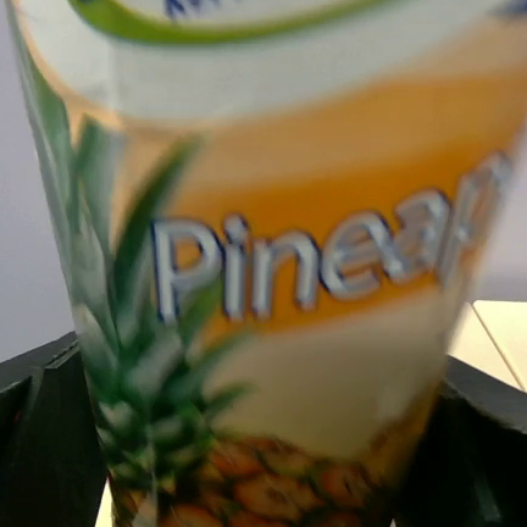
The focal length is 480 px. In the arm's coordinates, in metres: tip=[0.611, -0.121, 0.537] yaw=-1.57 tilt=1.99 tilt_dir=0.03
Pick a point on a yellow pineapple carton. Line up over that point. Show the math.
Yellow pineapple carton: at (278, 145)
Spot straight below the gripper: (240, 500)
Error right in the image ~ 0.003 m
Error up in the image ~ -0.070 m, ignoring height (the point only appears above the landing spot because of the viewpoint)
Image right, in the arm's axes = (cos(yaw), sin(yaw)) = (cos(-1.57), sin(-1.57)) = (0.001, -1.000)
Image up, in the arm's axes = (-sin(yaw), cos(yaw)) = (1.000, 0.001)
Move = error right * image right + error up * image up = 0.003 * (0.001, -1.000) + (-0.070) * (1.000, 0.001) = (-0.070, -0.003) m
New position = tip + move = (0.611, -0.121) + (-0.070, -0.003) = (0.541, -0.124) m
Length of the move = sqrt((-0.070)**2 + (-0.003)**2) = 0.070 m
Lined up to begin with (within 0.02 m)? 0.070 >= 0.02, so no
